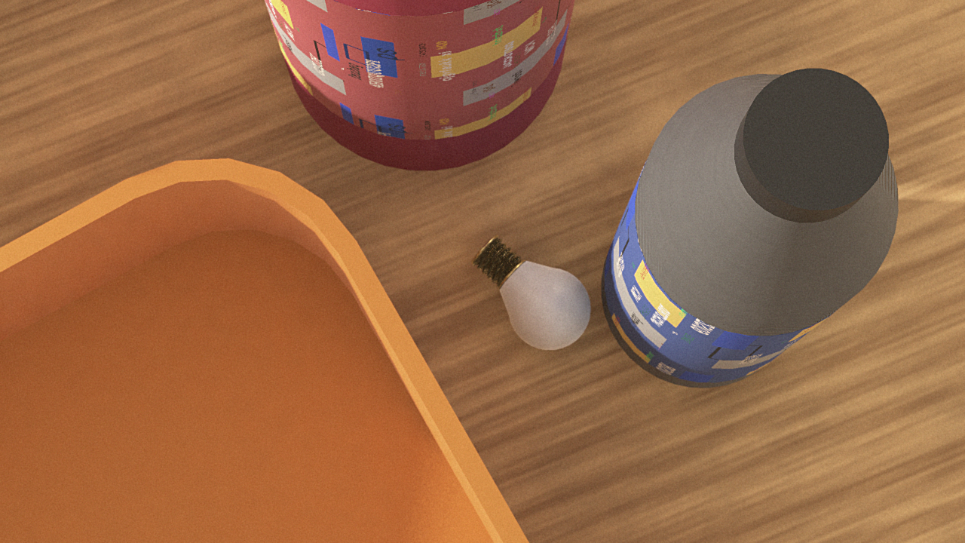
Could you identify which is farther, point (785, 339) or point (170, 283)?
point (170, 283)

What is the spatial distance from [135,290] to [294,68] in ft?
0.292

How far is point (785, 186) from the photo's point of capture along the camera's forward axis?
1.256 ft

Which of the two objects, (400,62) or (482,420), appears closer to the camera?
(400,62)

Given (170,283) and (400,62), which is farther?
(170,283)

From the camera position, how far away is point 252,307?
1.854 ft

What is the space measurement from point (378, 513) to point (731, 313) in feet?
0.529

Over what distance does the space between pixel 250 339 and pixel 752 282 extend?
0.631 feet

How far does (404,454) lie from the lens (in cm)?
55.8

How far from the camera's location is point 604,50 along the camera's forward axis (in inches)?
22.96

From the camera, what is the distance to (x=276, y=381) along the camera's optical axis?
561mm

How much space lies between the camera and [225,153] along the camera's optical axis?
576 mm

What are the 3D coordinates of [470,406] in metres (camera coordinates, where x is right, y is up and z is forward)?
(-0.004, -0.040, 0.564)

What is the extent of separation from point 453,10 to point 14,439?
218 millimetres

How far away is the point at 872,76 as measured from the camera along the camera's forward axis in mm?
583

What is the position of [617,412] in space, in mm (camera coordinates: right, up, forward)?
(41, -42, 564)

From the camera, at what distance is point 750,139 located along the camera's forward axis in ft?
1.261
